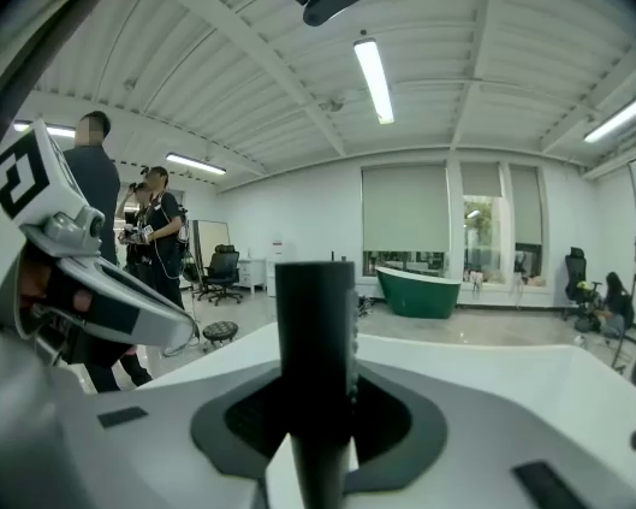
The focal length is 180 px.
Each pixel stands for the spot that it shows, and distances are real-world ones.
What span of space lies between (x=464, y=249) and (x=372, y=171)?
2.114m

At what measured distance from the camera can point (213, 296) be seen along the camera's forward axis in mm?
3177

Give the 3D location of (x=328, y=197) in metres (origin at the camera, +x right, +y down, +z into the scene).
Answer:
(0.205, -1.093, 3.433)

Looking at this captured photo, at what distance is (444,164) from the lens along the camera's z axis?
2597 mm

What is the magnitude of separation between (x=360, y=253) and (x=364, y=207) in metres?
0.847

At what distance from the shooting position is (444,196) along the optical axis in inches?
103.75

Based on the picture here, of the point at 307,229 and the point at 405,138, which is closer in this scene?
the point at 405,138

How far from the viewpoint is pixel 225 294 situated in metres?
3.174

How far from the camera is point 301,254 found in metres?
3.680

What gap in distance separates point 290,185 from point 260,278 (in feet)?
6.937

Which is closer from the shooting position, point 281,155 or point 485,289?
point 485,289

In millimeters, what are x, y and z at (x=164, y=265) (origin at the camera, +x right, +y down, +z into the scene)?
(-1233, 66, 1204)

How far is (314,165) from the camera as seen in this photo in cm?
352.6

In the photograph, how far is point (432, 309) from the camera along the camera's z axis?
2116 millimetres

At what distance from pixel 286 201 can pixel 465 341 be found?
3.830 metres

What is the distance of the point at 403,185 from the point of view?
9.606ft

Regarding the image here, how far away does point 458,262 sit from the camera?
8.140 feet

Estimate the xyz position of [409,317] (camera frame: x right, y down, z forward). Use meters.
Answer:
(1.277, 0.861, 2.267)

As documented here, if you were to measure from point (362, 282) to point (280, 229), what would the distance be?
2.038m

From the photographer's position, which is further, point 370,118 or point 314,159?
point 314,159

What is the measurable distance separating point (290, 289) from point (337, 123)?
3.087 meters
